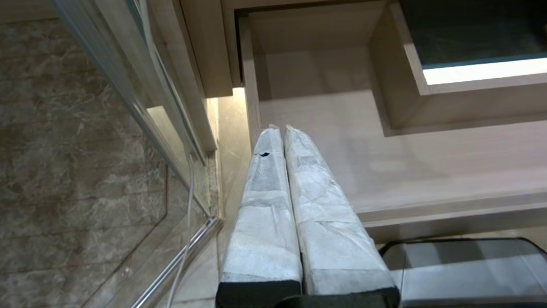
Q1. Please compare pixel x=75, y=72 and pixel x=452, y=123 and say which is nearer to the camera.
A1. pixel x=452, y=123

Q2. Work out how far pixel x=119, y=176 is from the camera's viewpoint. Measure in meters. Digits only.
A2. 0.828

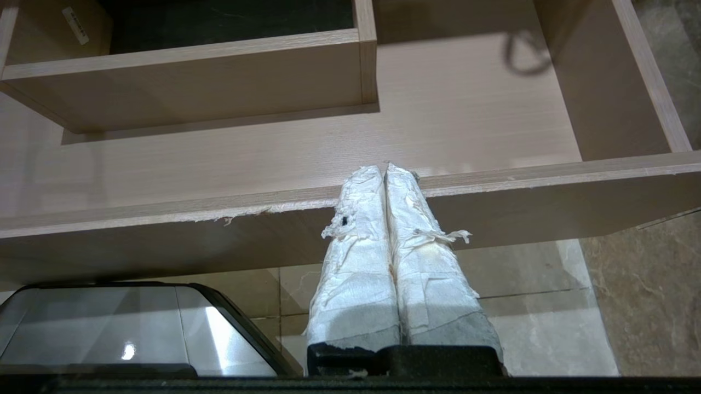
Q3. Work out how far pixel x=231, y=139 is from the camera's viewpoint. Measure in meters. Digits only.
A3. 0.473

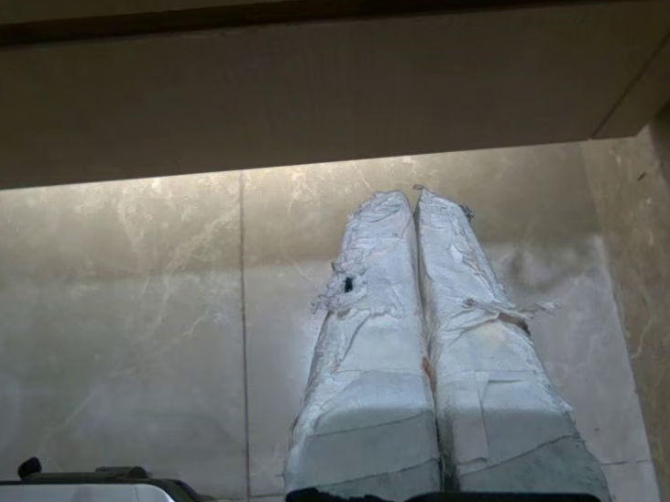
Q4. Work out how far pixel x=569, y=309 is from the camera's viewpoint. Measure in meters. Digits only.
A4. 0.876

